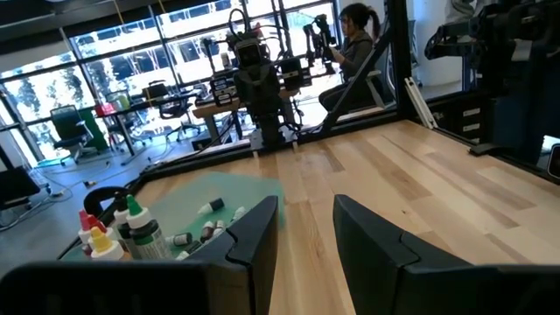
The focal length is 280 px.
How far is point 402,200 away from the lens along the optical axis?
419mm

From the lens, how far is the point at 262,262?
0.232 feet

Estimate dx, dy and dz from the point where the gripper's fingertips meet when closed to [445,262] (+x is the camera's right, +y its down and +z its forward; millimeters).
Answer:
(24, 2, -51)

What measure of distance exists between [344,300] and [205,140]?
245.6 centimetres

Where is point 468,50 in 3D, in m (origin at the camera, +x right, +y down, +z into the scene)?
(0.530, -0.312, 0.797)

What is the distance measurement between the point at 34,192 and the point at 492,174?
4.236m

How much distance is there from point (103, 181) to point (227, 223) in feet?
11.694

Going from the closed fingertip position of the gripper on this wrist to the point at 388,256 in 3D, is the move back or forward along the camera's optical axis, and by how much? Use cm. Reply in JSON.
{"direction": "back", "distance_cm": 4.7}

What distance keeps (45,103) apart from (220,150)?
15.507 ft

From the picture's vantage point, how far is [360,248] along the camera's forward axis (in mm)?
78

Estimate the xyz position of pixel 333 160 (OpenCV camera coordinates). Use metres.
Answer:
(0.112, 0.001, 0.615)

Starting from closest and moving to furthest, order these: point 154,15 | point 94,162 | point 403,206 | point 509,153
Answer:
point 403,206, point 509,153, point 154,15, point 94,162

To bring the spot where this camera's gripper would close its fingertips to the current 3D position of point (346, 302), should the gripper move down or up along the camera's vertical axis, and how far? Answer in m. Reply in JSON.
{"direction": "down", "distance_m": 0.123}

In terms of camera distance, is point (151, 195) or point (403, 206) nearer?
point (403, 206)

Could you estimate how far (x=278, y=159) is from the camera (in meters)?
0.696

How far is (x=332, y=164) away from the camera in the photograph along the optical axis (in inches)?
23.62

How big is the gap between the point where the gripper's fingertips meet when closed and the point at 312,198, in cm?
38.2

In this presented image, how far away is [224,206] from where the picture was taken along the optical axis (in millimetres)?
527

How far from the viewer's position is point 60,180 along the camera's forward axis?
3858mm

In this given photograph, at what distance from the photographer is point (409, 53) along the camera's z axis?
2.305 ft

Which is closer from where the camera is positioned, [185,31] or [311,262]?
[311,262]

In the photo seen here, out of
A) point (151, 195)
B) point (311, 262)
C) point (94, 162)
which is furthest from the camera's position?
point (94, 162)

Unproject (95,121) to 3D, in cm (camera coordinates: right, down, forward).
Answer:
(-282.8, -59.3, 427.3)

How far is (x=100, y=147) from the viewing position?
14.450ft

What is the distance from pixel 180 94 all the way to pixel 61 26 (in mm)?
1904

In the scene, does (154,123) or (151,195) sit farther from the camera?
(154,123)

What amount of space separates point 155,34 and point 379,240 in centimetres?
473.1
